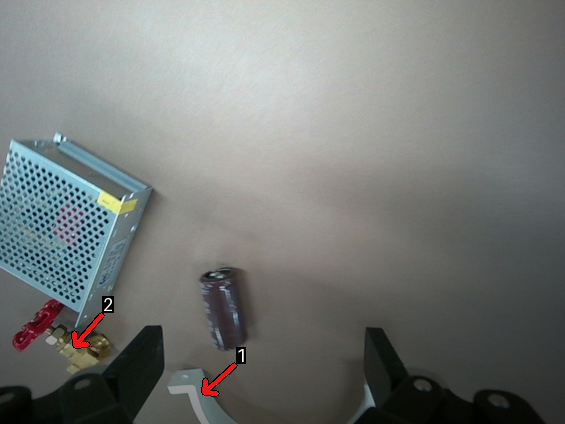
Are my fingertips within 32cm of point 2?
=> Yes.
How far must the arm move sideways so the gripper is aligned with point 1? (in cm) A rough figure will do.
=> To be in line with point 1, the fingertips should slide 6cm left.
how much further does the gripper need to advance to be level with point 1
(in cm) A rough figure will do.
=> The forward offset of point 1 from the gripper's fingertips along the approach axis is 14cm.
